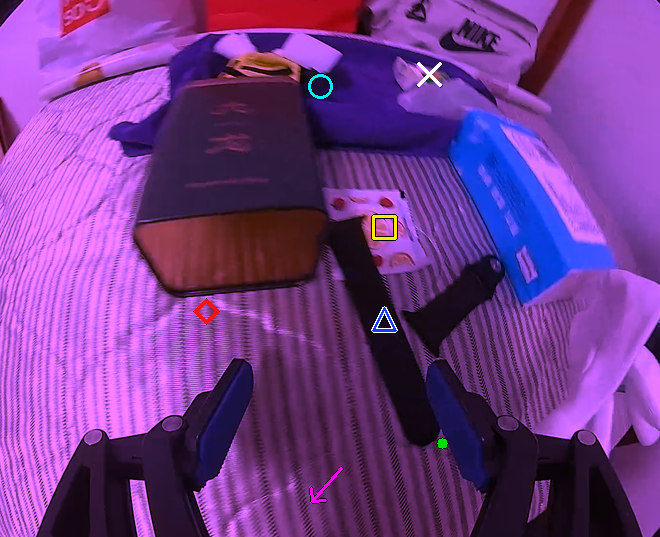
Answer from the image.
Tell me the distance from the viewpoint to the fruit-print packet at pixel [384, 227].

~188 millimeters

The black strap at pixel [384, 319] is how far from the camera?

~157 millimeters

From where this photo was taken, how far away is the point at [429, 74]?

~294 millimeters

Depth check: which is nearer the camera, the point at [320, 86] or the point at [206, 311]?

the point at [206, 311]

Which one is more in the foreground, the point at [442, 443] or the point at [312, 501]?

the point at [312, 501]

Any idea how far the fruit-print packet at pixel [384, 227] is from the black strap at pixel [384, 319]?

~62 millimeters

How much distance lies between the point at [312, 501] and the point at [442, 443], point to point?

~73 millimeters

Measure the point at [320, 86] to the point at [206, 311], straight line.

~249 millimeters

